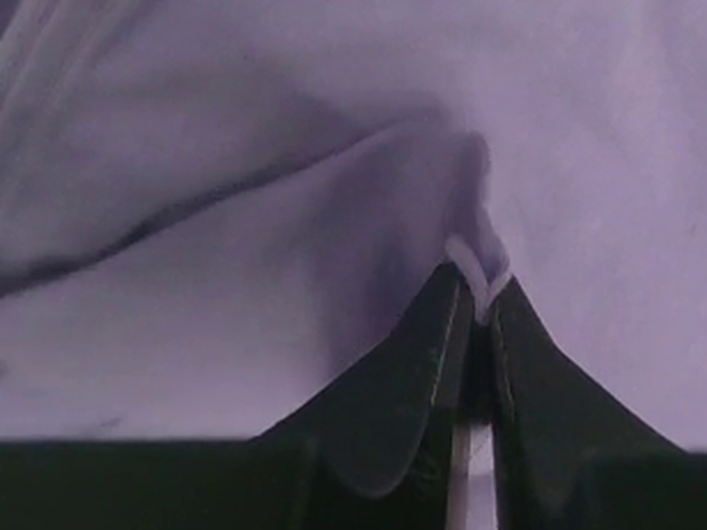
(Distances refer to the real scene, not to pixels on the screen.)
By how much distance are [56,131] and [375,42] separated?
0.053m

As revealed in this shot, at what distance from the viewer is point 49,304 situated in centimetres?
16.9

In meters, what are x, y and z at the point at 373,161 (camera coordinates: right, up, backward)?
(0.004, 0.019, -0.168)

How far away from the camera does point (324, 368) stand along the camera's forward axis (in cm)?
19.1

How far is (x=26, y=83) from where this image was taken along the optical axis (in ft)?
0.465

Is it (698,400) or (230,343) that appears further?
(698,400)

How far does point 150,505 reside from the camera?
0.034 m

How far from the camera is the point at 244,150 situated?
0.525ft

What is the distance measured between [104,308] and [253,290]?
2.7 cm

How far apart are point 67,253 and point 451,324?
0.262ft

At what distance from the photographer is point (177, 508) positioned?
3.4 centimetres

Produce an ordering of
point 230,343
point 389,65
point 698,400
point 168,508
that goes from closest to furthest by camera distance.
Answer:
point 168,508
point 389,65
point 230,343
point 698,400

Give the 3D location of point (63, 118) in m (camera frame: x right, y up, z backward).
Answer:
(-0.045, 0.023, -0.147)

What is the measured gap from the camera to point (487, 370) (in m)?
0.097

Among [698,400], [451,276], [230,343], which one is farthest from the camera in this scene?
[698,400]

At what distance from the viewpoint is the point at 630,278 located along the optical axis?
206mm

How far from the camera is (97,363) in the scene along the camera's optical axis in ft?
0.592

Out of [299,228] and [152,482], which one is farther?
[299,228]

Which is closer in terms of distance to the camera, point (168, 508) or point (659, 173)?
point (168, 508)

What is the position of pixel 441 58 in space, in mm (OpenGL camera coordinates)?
(16, 37, -159)

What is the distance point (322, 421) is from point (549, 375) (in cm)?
2.5

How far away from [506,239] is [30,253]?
8.9 cm
